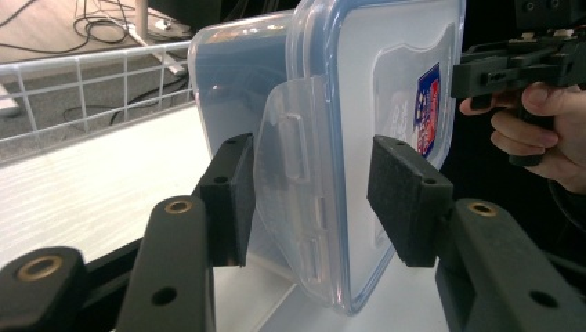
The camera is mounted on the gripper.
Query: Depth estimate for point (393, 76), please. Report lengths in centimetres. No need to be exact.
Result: approximately 16 cm
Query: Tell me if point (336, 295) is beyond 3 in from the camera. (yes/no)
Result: yes
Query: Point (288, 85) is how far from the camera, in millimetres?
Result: approximately 109 mm
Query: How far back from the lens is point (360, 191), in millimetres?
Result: approximately 149 mm
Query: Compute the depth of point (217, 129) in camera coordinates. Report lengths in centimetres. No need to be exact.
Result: approximately 17 cm
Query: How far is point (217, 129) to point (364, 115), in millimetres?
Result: approximately 80 mm
